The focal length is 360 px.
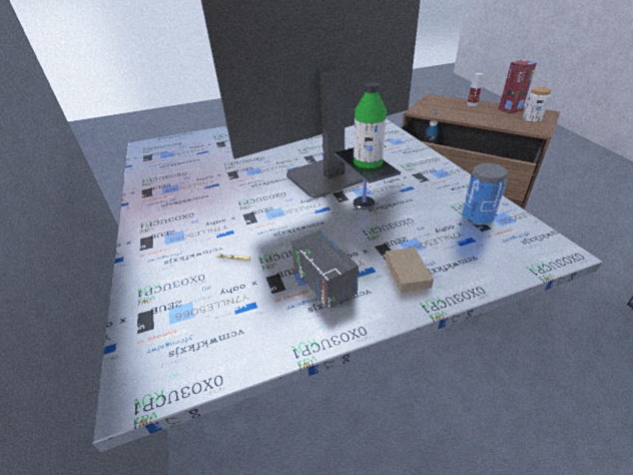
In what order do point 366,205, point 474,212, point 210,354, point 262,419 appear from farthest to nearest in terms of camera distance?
point 262,419 > point 366,205 > point 474,212 > point 210,354

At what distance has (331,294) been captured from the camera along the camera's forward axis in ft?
2.06

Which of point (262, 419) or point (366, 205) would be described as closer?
point (366, 205)

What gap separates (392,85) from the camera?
3.202 feet

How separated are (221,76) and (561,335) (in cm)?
177.2

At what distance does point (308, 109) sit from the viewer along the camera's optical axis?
0.88 m

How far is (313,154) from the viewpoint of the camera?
3.755ft

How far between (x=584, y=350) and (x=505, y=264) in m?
1.26

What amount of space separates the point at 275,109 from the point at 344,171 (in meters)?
0.27

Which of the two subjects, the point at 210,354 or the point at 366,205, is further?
the point at 366,205

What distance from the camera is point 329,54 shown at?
0.83m

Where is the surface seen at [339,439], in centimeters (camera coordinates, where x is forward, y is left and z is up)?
(133.5, -8.4, -75.0)

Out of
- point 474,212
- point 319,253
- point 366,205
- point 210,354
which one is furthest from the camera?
point 366,205

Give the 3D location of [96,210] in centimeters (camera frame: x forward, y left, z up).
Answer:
(124.8, 76.0, 9.2)

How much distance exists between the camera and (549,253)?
0.73 meters

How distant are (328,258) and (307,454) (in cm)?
99.5

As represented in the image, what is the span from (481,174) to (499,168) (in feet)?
0.16

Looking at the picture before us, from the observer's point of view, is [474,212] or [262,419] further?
[262,419]

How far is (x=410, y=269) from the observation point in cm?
68.2

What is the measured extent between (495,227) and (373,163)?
310mm

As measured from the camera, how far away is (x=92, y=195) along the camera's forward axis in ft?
4.09

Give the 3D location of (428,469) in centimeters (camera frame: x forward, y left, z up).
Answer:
(124.4, -38.7, -80.3)

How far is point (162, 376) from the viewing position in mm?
556
